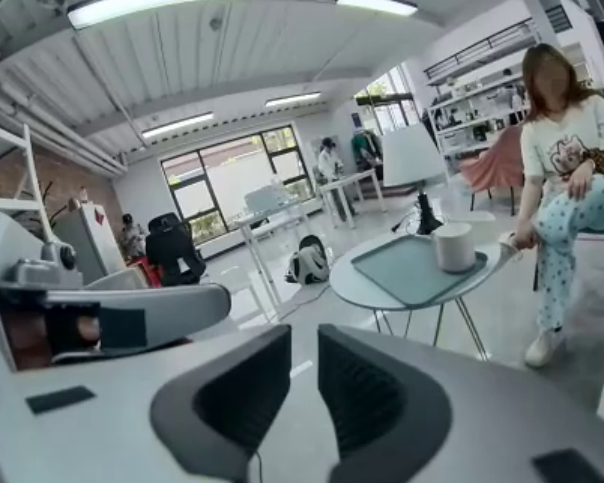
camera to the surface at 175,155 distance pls 4.18 m
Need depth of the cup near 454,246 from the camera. 0.43 m
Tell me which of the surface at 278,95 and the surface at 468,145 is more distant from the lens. The surface at 278,95
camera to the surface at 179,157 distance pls 4.22 m
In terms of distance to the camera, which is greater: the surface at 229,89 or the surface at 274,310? The surface at 229,89
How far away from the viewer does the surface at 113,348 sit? 0.09 m
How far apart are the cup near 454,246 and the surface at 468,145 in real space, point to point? 3.59 m
